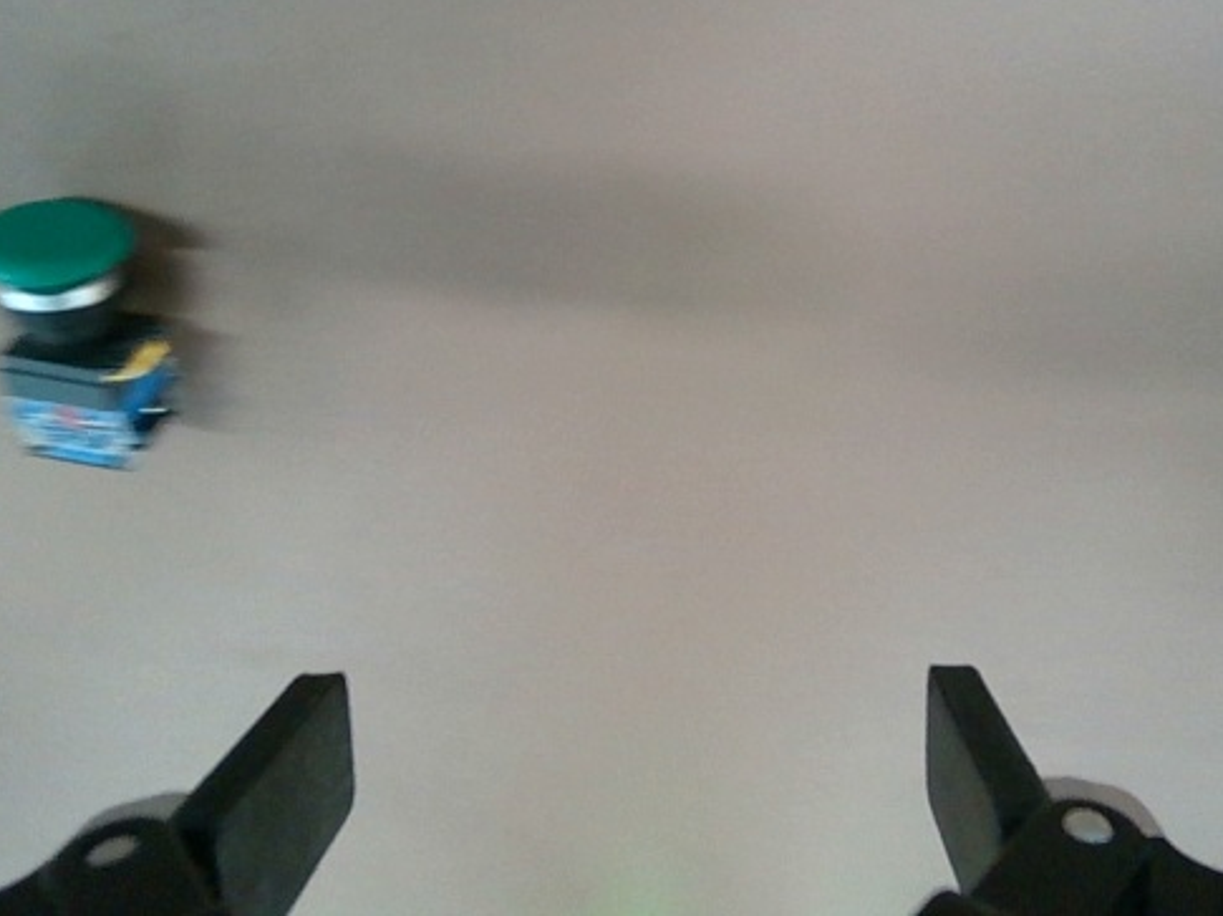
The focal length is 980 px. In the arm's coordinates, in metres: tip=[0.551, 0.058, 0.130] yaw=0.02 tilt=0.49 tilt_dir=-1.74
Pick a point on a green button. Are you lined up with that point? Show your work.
Green button: pixel (39, 246)
Spot straight below the gripper: (714, 280)
Gap right in the picture ≈ -0.186 m
Gap up in the picture ≈ 0.018 m
Picture right, in the arm's axes = (cos(yaw), sin(yaw)) = (cos(0.02), sin(0.02)) = (1.000, 0.020)
Picture up, in the arm's axes = (-sin(yaw), cos(yaw)) = (-0.020, 1.000)
Move = gap right × picture right + gap up × picture up = -0.186 × (1.000, 0.020) + 0.018 × (-0.020, 1.000) = (-0.186, 0.014) m
Target = tip + move = (0.551, 0.058) + (-0.186, 0.014) = (0.365, 0.072) m
Length of the move = √((-0.186)² + 0.014²) = 0.187 m
Lined up (within 0.02 m)? 0.187 ≥ 0.02, so no
